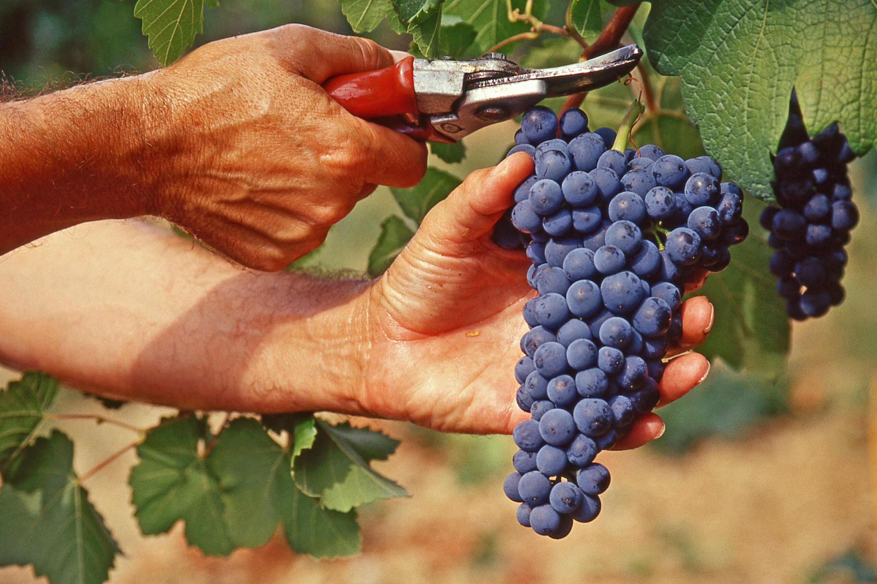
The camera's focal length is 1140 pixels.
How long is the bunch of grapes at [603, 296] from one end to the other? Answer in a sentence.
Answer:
Along its longest axis, the bunch of grapes at [603, 296] measures 7.3 inches.
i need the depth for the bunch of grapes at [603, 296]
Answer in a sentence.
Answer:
Measured from the camera, the bunch of grapes at [603, 296] is 18.7 inches away.
